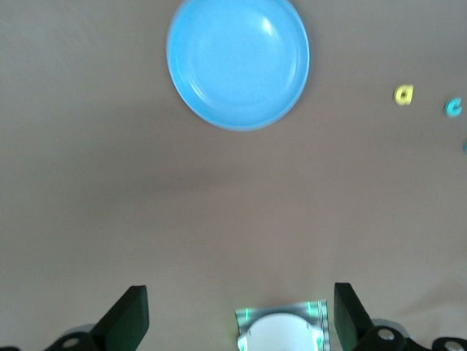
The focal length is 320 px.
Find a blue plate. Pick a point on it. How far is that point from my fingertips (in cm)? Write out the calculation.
Where the fingertips would meet: at (243, 291), depth ≈ 16.4 cm
Blue plate: at (237, 44), depth ≈ 44.7 cm
Ahead = object depth - fingertip depth = 44.7 - 16.4 = 28.3 cm
Right of the fingertips ≈ -2.5 cm
Down from the fingertips ≈ -24.4 cm
Total distance = sqrt(ahead^2 + right^2 + down^2) = sqrt(28.3^2 + (-2.5)^2 + (-24.4)^2) = 37.4 cm
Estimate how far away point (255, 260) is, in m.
0.609
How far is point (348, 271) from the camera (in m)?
0.625
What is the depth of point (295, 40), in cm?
44.2
